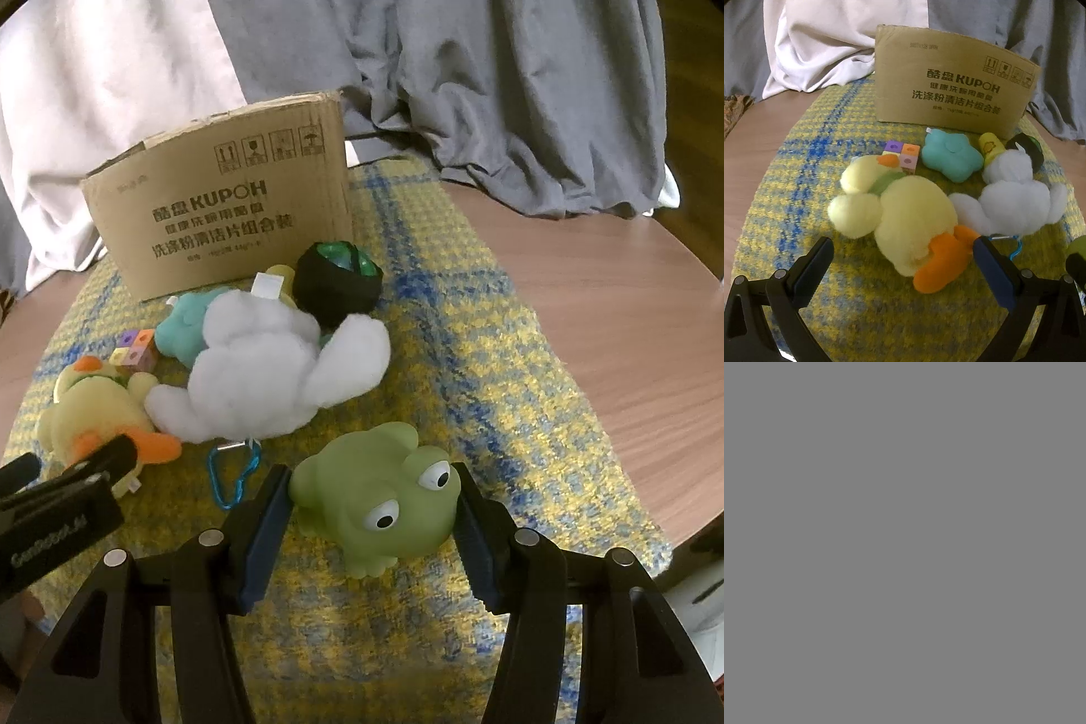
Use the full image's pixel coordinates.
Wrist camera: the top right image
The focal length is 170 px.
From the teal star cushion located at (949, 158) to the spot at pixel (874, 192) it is 10.4 centimetres.
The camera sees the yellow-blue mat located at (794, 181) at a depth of 18.2 centimetres.
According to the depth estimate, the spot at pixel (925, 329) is 10.1 centimetres from the camera.
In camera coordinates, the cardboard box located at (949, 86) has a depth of 19.9 centimetres.
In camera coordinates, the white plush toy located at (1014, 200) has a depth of 13.0 centimetres.
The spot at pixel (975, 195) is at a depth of 18.6 centimetres.
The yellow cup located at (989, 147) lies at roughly 20.3 centimetres from the camera.
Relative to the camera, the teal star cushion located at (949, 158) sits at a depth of 18.8 centimetres.
